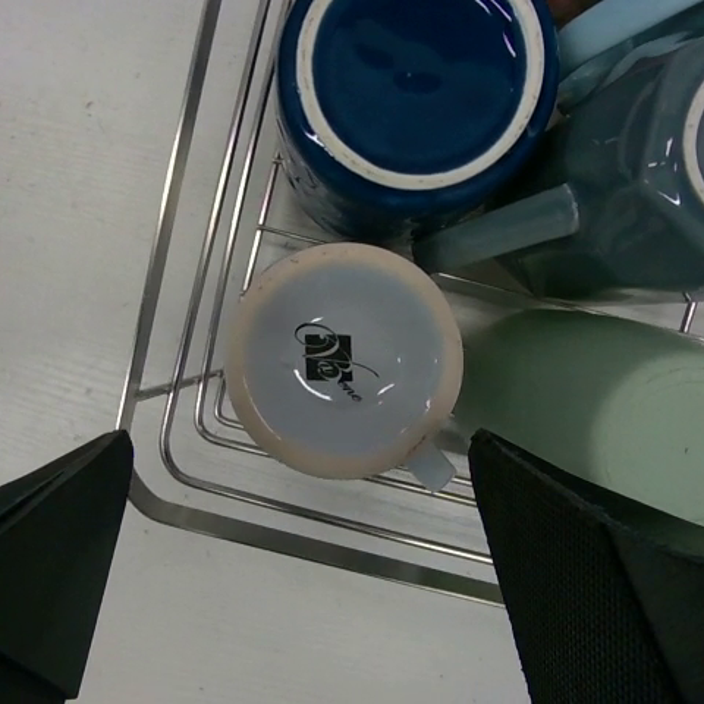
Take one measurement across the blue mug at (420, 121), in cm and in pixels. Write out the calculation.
Physical size ≈ 7.6 cm
Edges: (279, 121), (547, 121)
Size in pixels = 547 − 279 = 268 px
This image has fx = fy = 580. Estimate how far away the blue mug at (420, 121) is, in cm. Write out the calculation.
Distance from the camera = focal length × physical size / size in pixels = 580 × 7.6 / 268 = 16.4 cm
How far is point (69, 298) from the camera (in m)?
0.282
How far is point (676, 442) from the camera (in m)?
0.147
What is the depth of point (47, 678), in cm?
9.9
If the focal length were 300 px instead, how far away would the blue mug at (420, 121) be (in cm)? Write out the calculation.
Distance from the camera = focal length × physical size / size in pixels = 300 × 7.6 / 268 = 8.5 cm
